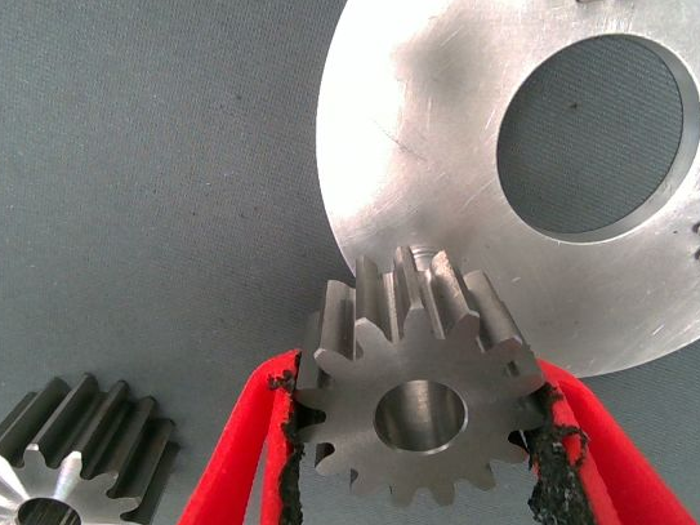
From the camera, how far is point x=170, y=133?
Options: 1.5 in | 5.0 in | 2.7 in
5.0 in
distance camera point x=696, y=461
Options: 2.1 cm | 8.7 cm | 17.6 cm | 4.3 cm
17.6 cm
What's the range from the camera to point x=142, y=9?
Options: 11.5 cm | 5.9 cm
11.5 cm
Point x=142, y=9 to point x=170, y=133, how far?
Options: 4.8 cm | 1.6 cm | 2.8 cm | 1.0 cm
2.8 cm
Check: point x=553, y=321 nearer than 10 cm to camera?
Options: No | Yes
No
